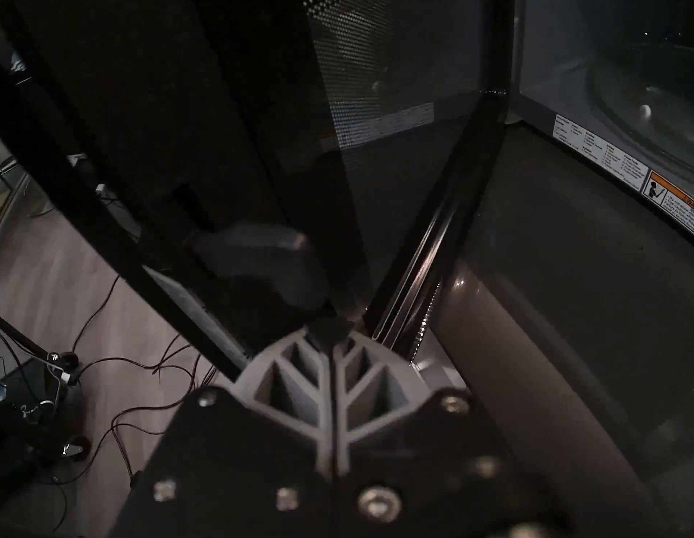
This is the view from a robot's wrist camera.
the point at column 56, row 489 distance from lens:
103 centimetres
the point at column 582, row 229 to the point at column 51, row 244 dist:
276 centimetres
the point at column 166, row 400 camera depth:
121 centimetres
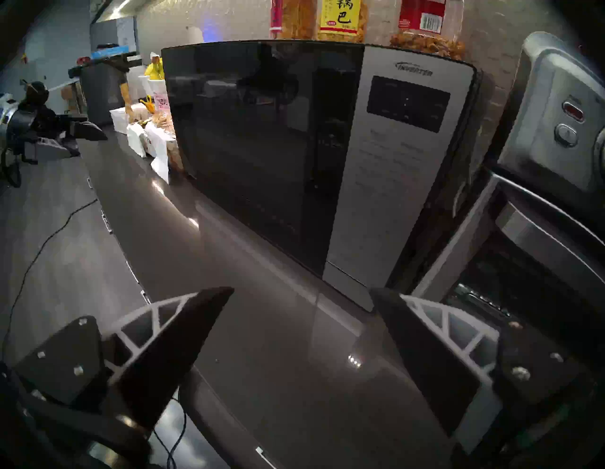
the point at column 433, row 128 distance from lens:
16 centimetres
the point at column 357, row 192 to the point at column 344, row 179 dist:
2 centimetres
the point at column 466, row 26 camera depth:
32 centimetres
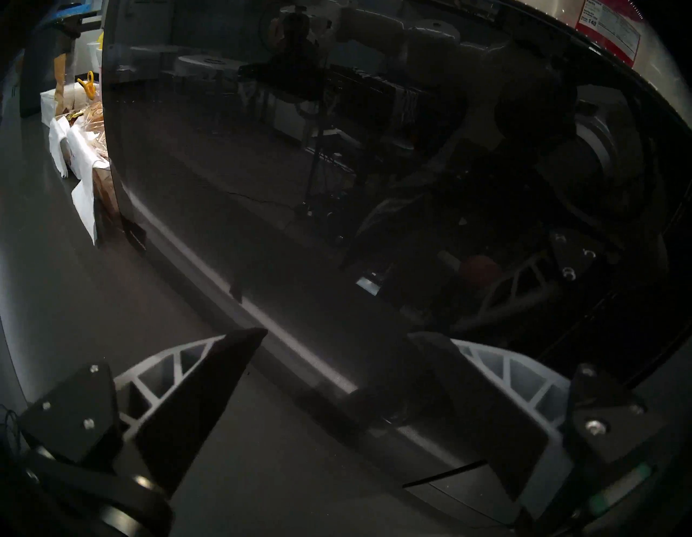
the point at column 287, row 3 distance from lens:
8 centimetres
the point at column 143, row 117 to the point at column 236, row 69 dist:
12 centimetres
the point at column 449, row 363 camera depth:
9 centimetres
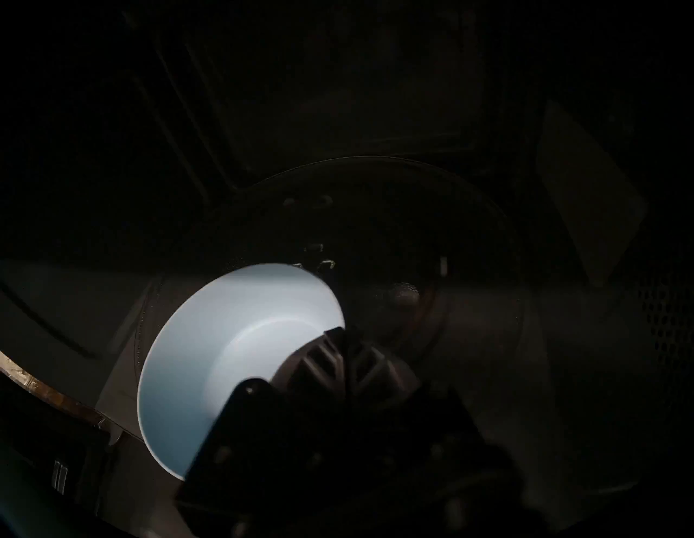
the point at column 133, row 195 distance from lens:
24 centimetres
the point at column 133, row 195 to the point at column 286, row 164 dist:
19 centimetres
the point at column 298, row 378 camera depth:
8 centimetres
